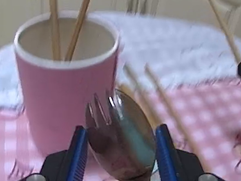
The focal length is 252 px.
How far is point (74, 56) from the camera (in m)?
0.224
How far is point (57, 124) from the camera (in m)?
0.187
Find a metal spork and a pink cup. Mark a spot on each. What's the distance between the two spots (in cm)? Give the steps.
Metal spork: pixel (122, 136), depth ~ 12.0 cm
Pink cup: pixel (65, 78), depth ~ 16.0 cm
Offset in the image plane ~ 4.5 cm
Depth offset = 16.0 - 12.0 = 4.0 cm
Total distance = sqrt(offset in the image plane**2 + depth offset**2) = sqrt(4.5**2 + 4.0**2) = 6.0 cm
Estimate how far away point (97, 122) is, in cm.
12.7
